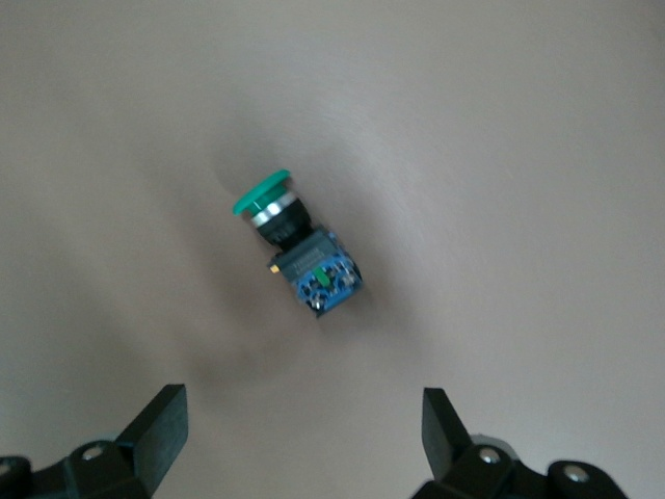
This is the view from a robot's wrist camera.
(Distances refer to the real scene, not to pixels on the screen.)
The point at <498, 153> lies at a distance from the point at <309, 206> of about 116 millimeters.
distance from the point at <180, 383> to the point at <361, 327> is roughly 121 millimeters
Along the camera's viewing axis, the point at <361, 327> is 250 millimeters out.
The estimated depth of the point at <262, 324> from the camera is 250 millimeters.
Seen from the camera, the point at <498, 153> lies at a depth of 235 millimeters.
